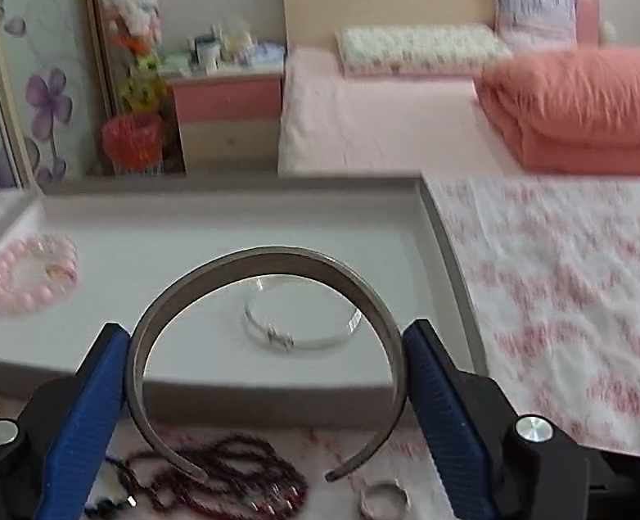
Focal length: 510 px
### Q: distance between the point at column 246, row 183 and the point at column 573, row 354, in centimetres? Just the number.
27.1

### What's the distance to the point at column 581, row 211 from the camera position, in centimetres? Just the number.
39.9

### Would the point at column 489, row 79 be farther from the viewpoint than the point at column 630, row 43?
no

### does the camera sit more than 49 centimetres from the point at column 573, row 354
no

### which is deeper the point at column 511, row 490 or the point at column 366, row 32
point at column 366, row 32

